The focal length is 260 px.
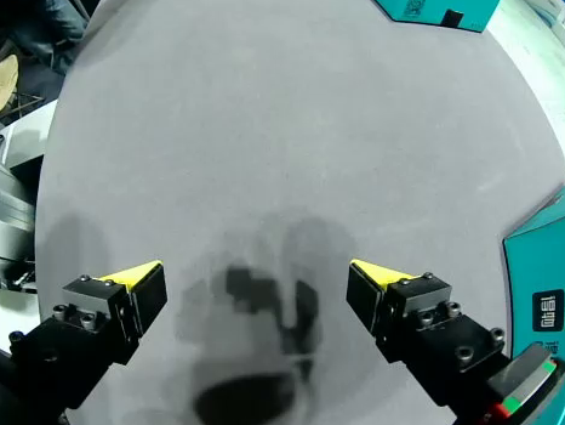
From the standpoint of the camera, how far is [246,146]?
0.889 ft

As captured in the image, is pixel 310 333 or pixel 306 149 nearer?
pixel 310 333

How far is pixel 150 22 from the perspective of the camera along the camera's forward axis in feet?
1.074

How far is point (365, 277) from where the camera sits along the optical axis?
98mm

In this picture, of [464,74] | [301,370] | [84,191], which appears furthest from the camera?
[464,74]

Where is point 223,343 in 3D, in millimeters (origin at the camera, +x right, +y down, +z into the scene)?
(-53, 129, 223)

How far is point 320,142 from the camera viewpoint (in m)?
0.274

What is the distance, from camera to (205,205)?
0.834 feet

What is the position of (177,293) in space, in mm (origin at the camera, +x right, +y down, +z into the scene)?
(-101, 83, 232)

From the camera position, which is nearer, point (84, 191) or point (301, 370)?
point (301, 370)

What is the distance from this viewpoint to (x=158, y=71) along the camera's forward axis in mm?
296

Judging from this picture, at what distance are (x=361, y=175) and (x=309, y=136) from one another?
0.072 metres

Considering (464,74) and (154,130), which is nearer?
(154,130)

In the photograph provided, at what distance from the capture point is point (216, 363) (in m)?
0.217

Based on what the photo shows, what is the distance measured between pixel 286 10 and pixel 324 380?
51.8 centimetres

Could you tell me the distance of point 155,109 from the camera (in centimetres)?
28.0

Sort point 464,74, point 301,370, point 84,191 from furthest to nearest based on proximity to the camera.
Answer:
point 464,74 → point 84,191 → point 301,370

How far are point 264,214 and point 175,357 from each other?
0.581ft

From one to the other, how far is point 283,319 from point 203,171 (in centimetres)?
17.2

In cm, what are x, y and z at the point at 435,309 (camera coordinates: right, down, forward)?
(5.3, 3.5, 7.3)

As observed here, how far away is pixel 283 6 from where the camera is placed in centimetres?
33.7

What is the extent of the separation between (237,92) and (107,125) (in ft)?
0.609

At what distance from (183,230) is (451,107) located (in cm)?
39.0
